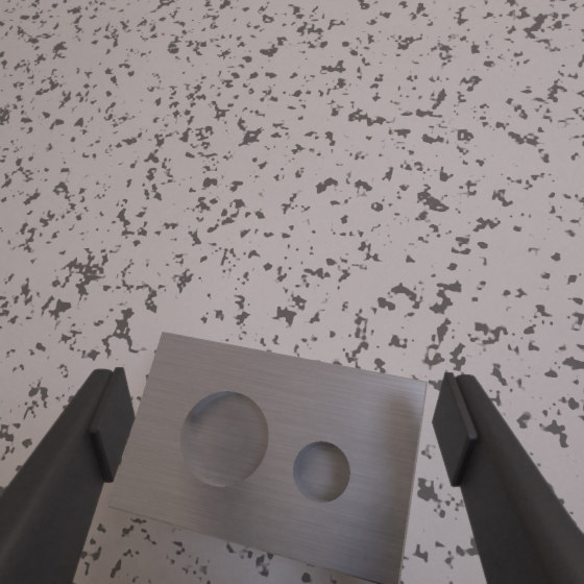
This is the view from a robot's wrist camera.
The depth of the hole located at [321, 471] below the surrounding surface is 1.4 centimeters.
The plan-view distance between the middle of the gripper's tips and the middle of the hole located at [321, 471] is 1.6 centimeters.
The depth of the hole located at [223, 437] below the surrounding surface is 0.7 centimeters.
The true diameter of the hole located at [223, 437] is 2.5 centimeters.
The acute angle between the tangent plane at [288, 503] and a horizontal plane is 0 deg.
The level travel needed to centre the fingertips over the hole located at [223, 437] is 2.3 centimeters.
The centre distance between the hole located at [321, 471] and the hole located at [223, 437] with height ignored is 2.8 centimeters.
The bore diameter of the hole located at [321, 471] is 1.5 centimeters.
